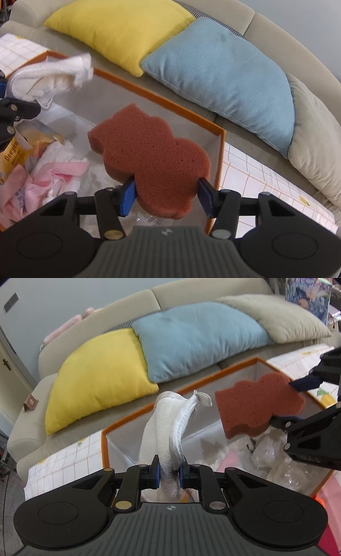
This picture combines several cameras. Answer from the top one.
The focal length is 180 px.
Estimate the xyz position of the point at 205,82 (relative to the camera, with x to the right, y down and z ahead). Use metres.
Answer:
(0.073, -0.120, 0.369)

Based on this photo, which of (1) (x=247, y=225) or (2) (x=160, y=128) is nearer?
(2) (x=160, y=128)

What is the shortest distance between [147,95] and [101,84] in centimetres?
6.8

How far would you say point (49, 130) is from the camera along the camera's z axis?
220mm

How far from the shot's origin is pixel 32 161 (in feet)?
0.608

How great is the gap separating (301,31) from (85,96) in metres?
1.232

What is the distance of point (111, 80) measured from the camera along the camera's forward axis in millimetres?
220

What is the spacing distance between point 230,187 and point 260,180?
0.273 ft

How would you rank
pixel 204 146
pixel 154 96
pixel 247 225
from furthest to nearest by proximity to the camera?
pixel 247 225, pixel 204 146, pixel 154 96

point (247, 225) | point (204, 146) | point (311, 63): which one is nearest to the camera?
point (204, 146)

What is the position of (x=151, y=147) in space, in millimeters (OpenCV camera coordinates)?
(-15, 6, 147)

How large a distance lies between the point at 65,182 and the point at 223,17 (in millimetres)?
1007

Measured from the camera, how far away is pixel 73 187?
0.571ft

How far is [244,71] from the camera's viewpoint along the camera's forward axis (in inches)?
15.92

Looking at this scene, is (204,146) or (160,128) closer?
(160,128)

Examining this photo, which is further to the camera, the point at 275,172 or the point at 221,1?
the point at 221,1

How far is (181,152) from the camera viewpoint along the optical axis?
0.480ft

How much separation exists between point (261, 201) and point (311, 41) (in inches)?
50.11

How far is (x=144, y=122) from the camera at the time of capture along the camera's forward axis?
160 mm

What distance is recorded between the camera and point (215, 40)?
0.441 m

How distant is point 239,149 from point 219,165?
0.849 ft

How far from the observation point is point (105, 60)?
0.411 m

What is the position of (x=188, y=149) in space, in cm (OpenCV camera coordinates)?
(1.4, 0.9, 14.8)
